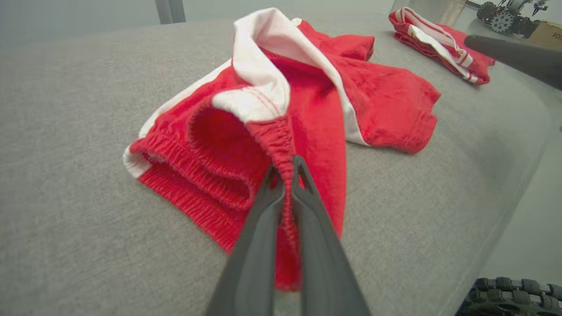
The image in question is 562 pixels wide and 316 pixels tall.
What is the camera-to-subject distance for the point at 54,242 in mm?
110

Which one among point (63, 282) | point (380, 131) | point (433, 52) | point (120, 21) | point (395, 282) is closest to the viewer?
point (63, 282)

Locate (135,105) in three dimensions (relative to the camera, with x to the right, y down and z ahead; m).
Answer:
(-0.126, -0.038, 0.180)

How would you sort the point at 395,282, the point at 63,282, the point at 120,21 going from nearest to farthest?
the point at 63,282 → the point at 395,282 → the point at 120,21

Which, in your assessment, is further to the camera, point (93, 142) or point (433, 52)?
point (433, 52)

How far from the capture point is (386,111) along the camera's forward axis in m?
0.200

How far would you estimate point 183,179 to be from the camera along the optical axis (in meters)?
0.139

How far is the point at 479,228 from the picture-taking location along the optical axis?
17.0 centimetres

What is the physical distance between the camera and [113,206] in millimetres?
127

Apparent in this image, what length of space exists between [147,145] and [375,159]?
0.173 meters

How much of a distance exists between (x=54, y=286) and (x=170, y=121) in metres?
0.105

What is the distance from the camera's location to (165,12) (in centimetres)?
56.1

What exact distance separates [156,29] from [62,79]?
5.79 inches

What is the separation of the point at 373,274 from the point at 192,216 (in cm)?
12.0

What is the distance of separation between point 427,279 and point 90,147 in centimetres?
25.3

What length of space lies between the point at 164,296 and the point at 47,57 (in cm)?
28.8

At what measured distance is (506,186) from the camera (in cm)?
20.4

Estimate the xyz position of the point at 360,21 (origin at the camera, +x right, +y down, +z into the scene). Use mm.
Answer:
(162, -264, 436)

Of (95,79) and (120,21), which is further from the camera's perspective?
(120,21)

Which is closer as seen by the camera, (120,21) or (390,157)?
(390,157)

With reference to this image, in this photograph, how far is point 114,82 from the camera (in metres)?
0.196

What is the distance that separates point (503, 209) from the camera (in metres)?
0.187

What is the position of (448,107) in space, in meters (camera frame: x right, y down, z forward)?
(0.208, -0.053, 0.263)
